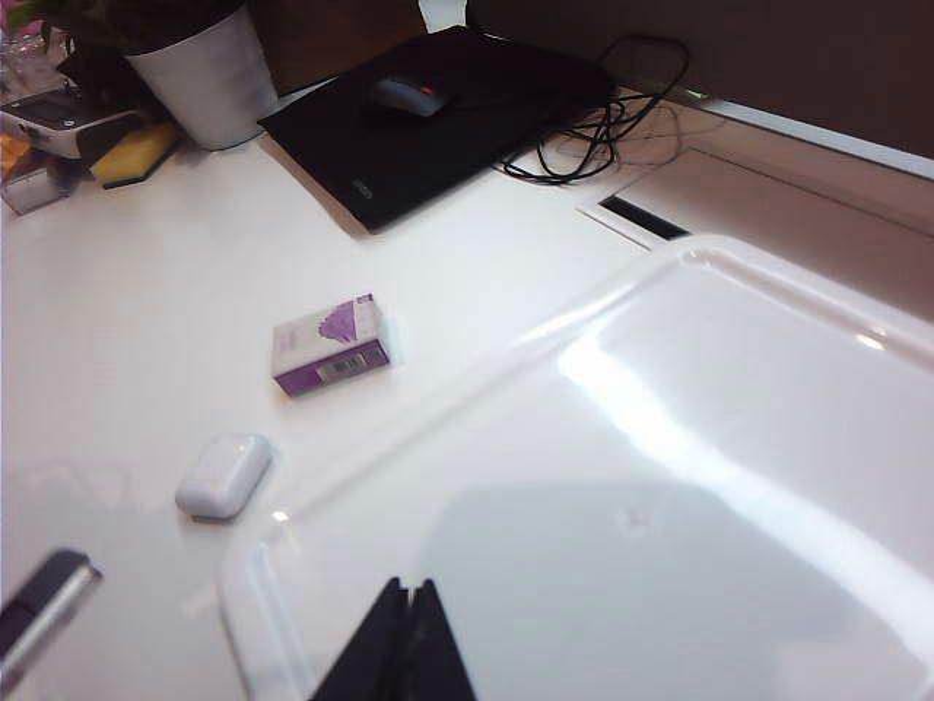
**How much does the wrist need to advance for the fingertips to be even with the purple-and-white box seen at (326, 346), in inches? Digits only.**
12.2

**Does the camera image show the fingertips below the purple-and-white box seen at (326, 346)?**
yes

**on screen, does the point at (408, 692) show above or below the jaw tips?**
below

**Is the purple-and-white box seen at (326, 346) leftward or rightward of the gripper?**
left

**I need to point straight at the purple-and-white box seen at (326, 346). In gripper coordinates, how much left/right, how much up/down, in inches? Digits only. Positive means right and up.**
[-3.8, -5.8]

